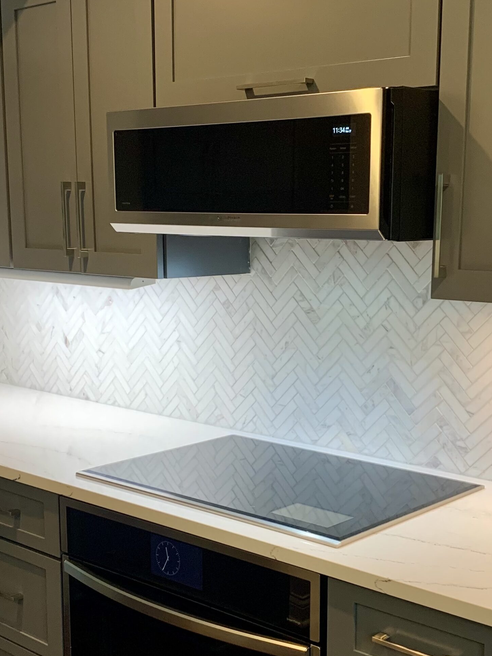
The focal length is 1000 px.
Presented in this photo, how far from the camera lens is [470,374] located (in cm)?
231

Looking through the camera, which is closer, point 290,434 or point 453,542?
point 453,542

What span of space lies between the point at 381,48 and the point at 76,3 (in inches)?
39.3

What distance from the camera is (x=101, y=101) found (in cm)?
261

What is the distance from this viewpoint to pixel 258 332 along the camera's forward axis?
2740 mm

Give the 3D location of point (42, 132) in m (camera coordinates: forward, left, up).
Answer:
(2.79, 0.55, 0.53)

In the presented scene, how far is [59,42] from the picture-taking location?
8.89ft

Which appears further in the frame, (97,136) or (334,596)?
(97,136)

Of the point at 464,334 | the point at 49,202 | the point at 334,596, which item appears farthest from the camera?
the point at 49,202

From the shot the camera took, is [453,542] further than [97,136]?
No

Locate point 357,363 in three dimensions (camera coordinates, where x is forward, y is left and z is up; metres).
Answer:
(2.51, -0.28, -0.09)

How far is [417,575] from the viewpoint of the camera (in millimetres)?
1710

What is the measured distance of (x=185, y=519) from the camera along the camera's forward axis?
205 centimetres

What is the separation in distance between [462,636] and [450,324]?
882 mm

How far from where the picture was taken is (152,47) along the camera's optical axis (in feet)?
8.07

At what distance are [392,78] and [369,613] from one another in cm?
103

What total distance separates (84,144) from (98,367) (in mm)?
828

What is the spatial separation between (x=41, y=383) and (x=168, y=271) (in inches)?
43.8

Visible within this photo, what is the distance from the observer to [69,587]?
238 cm

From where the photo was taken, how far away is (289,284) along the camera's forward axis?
2643mm

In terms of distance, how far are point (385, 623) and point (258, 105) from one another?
1.05 meters

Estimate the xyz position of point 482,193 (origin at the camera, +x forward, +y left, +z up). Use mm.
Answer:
(1903, -450, 255)

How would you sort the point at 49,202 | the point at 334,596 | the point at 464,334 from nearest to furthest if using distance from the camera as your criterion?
the point at 334,596
the point at 464,334
the point at 49,202
